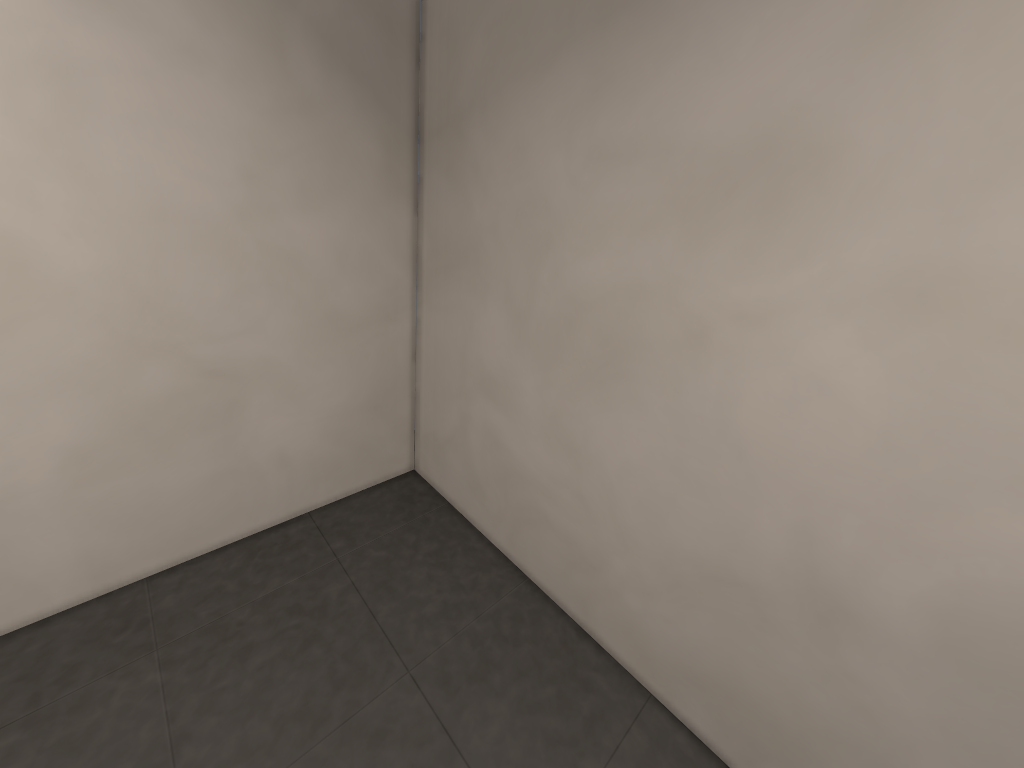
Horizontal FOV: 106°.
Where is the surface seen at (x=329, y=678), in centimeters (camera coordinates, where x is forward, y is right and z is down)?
(107.1, -50.6, 81.6)

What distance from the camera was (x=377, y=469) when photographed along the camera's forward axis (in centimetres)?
177.8

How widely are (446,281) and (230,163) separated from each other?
678 mm

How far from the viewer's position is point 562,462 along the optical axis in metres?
1.191

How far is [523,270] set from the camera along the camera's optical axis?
3.741 ft

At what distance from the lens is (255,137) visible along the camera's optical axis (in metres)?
1.059

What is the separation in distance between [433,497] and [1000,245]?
1762mm

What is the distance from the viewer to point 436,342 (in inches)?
61.17

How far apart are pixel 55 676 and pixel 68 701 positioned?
98mm

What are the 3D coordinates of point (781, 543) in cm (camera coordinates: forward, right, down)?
(79.3, 55.3, 32.7)

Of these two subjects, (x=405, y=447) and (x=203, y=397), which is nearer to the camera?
(x=203, y=397)

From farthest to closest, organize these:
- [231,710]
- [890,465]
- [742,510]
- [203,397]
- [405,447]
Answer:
[405,447] > [203,397] > [231,710] > [742,510] > [890,465]

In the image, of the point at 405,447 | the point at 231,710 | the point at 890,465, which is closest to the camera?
the point at 890,465

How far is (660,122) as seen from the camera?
0.790 meters

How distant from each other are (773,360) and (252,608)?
5.230 feet

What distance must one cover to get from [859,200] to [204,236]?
57.75 inches

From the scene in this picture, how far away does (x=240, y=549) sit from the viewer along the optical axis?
141.0 cm

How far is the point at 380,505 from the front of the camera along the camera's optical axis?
1.690 meters

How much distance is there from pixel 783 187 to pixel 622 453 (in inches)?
25.92

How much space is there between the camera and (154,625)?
1.144 meters

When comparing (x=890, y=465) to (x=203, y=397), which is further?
(x=203, y=397)

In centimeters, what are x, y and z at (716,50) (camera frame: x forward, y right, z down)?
(69.8, 36.9, -60.2)

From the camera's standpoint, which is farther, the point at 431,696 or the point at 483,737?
the point at 431,696
